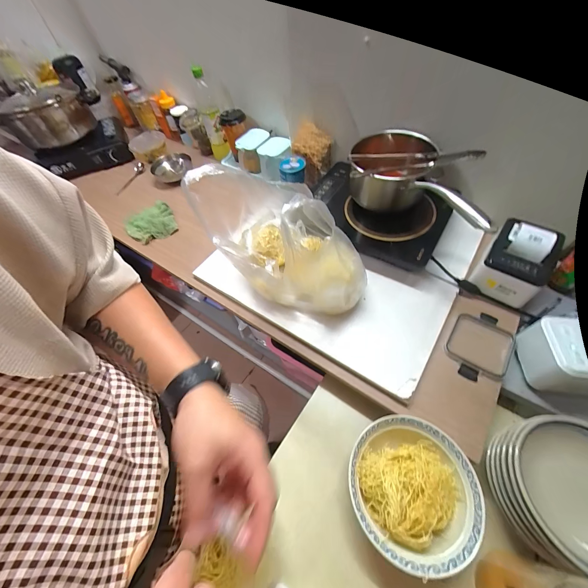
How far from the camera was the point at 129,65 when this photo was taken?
1120 millimetres

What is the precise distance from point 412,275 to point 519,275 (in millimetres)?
188

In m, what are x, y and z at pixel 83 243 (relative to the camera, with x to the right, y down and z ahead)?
(-0.205, -0.049, 0.254)

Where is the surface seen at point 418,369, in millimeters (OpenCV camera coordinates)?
(229, 138, 480)

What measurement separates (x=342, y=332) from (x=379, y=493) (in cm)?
27.2

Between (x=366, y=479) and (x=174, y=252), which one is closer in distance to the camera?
(x=366, y=479)

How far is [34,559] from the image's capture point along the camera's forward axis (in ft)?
0.594

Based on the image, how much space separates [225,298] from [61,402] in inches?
16.90

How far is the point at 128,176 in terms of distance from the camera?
1083 mm

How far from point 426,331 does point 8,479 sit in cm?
56.9

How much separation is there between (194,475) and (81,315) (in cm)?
21.5

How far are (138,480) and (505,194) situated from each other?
4.529 feet

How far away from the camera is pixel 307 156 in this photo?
0.738 metres

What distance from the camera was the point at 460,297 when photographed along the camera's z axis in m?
0.560

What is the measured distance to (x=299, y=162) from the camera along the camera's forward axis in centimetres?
70.9

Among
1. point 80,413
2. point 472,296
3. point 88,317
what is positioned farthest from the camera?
point 472,296

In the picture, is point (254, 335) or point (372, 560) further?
point (254, 335)

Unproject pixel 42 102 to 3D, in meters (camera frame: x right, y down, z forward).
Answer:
(-0.887, -0.675, 0.923)

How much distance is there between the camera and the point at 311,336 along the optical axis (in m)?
0.546

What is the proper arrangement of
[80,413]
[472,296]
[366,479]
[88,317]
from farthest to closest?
[472,296] > [366,479] > [88,317] > [80,413]

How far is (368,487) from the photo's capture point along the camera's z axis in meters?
0.385

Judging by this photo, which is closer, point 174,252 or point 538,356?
point 538,356

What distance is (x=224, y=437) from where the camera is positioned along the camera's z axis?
0.238 m
